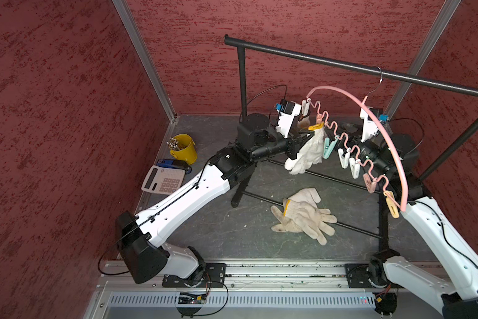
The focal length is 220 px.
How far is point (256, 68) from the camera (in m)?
1.030
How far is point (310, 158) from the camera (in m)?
0.740
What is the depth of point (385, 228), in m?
0.848
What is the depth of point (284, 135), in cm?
56.8
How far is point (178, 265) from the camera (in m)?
0.561
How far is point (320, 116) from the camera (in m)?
0.666
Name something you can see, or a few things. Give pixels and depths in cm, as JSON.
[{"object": "blue stapler", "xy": [176, 164], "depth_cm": 97.7}, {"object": "yellow cup", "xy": [181, 146], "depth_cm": 94.4}]
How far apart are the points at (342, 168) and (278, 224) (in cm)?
38.0
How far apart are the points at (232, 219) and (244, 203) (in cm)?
7.5
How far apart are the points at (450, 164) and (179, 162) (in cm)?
107.5
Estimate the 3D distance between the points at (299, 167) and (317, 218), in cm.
27.0
